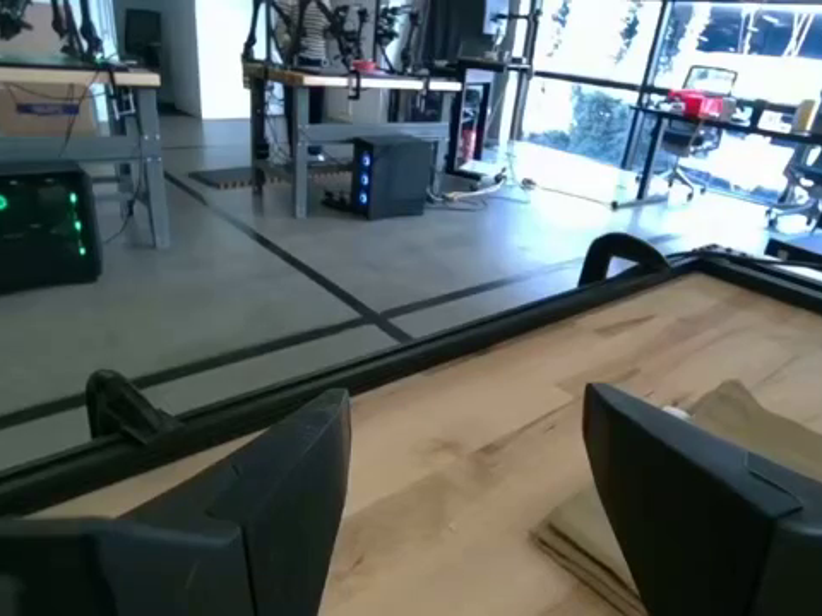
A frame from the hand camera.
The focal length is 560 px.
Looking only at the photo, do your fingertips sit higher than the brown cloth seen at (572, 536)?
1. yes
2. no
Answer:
1
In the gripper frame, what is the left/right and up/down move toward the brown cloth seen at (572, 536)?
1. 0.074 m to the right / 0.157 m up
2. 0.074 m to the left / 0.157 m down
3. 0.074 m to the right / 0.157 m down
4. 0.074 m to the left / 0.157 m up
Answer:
3
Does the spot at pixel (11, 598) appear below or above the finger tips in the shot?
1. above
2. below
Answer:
2
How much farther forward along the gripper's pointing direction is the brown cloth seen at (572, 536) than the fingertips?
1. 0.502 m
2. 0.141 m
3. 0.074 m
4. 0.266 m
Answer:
2
